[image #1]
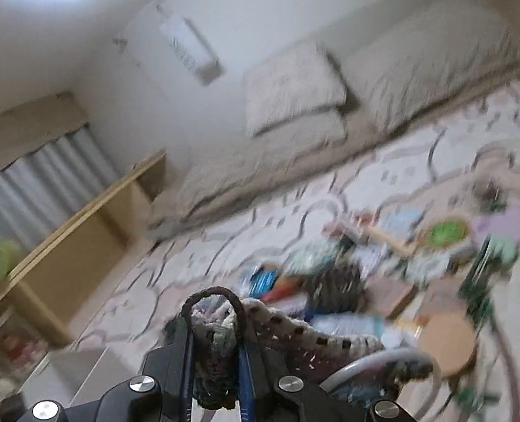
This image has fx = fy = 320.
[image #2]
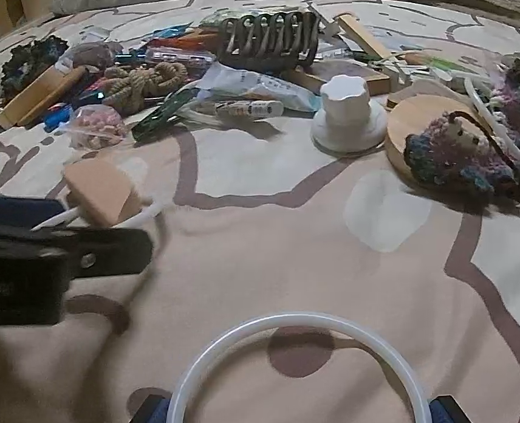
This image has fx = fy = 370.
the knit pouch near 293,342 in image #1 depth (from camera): 5 in
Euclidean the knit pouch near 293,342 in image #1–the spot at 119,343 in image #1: 29 in
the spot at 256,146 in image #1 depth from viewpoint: 43 in
